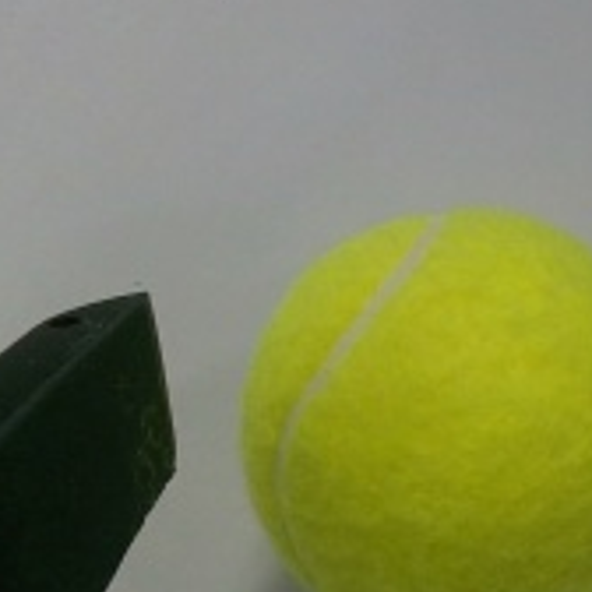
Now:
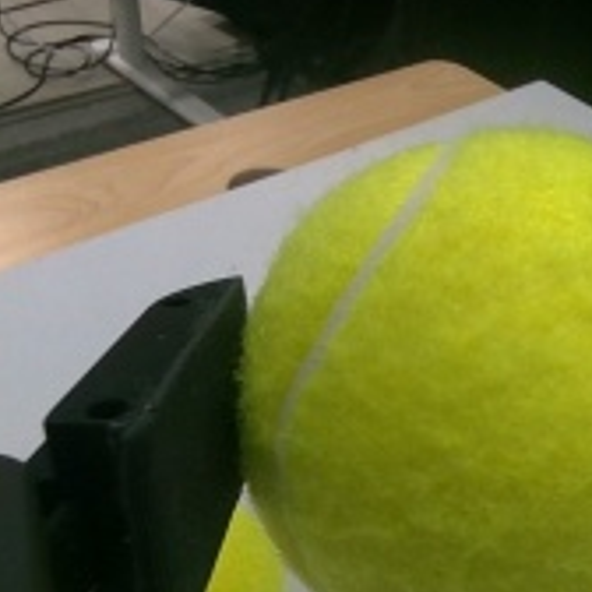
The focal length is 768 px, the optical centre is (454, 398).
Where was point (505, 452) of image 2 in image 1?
moved
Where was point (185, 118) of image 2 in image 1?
out of view
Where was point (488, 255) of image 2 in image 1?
moved
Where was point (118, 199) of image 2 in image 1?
out of view
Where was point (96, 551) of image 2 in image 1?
on the gripper
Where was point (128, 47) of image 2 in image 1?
out of view
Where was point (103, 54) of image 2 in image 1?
out of view
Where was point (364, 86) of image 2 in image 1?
out of view
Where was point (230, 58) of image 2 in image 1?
out of view
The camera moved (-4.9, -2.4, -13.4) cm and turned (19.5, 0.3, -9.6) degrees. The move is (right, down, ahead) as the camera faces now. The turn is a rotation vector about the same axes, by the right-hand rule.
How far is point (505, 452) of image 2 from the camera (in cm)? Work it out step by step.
Match in image 1: it moved, so can't triangulate
Depth by eye ≈ 7.9 cm
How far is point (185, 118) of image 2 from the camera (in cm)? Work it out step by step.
Match in image 1: out of view, so can't triangulate
Depth by eye ≈ 174.7 cm
